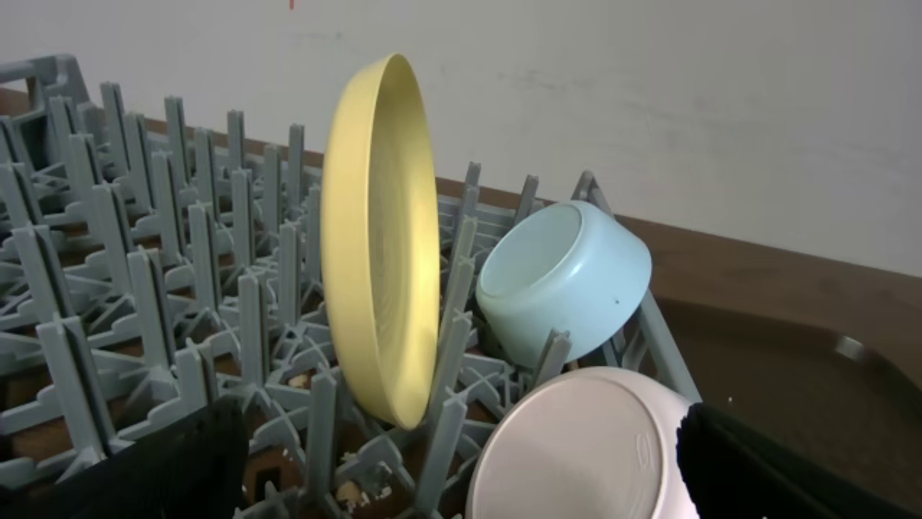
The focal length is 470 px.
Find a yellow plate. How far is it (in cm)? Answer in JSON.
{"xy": [366, 323], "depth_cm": 16.2}
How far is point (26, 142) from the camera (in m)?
0.382
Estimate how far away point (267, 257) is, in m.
0.368
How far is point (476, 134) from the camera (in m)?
0.584
